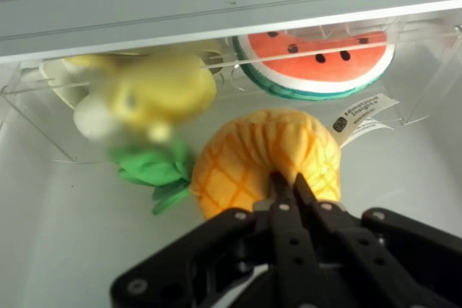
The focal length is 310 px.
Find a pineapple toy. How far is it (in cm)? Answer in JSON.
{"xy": [276, 139], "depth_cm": 16.3}
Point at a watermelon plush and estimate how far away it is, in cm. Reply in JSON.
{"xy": [321, 76], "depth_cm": 24.4}
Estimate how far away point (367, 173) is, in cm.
30.3
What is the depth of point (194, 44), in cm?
23.0
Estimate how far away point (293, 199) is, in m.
0.137
